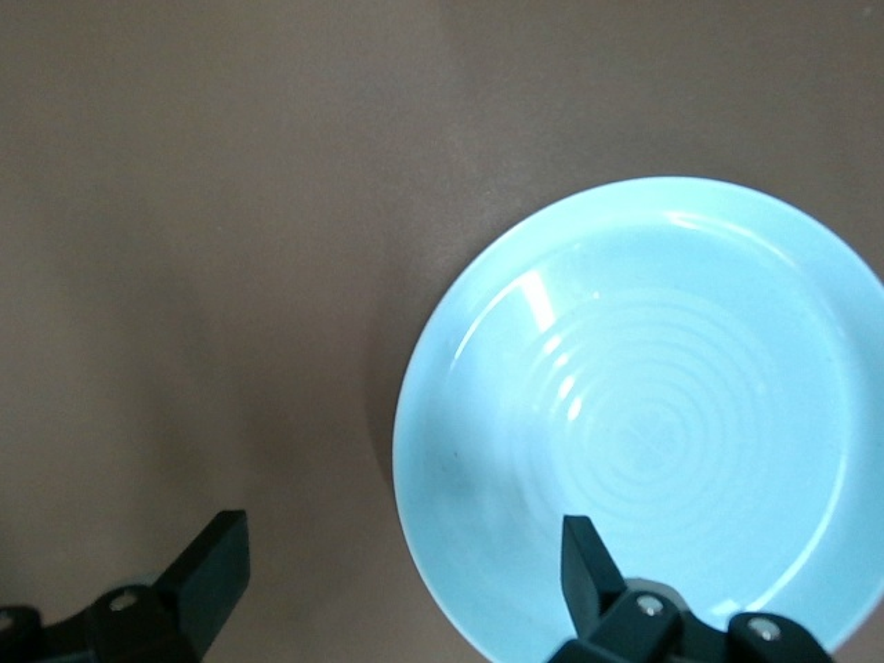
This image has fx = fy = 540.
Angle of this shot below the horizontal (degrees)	87
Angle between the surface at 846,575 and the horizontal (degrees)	31
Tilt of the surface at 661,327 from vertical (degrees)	89
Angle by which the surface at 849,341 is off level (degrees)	24
